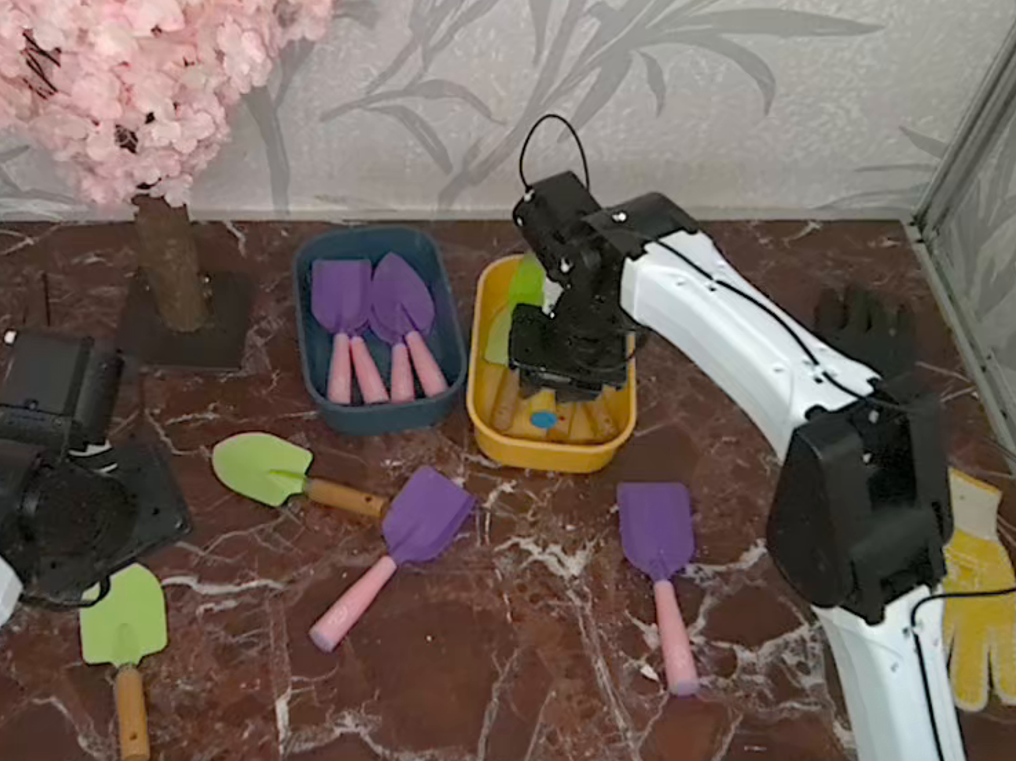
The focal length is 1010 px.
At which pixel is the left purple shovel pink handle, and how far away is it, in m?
(338, 291), 1.132 m
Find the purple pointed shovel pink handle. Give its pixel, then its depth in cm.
(401, 299), 113.5 cm
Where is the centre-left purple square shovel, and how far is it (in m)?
(374, 388), 1.041 m
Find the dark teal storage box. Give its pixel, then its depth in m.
(429, 251), 1.116 m
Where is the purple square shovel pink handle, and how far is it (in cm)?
(428, 519), 97.1 cm
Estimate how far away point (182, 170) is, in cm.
90.1
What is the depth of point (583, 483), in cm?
100.7
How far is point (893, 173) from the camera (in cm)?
122.8
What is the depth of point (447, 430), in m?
1.041
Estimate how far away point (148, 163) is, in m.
0.861
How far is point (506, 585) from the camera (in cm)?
93.7
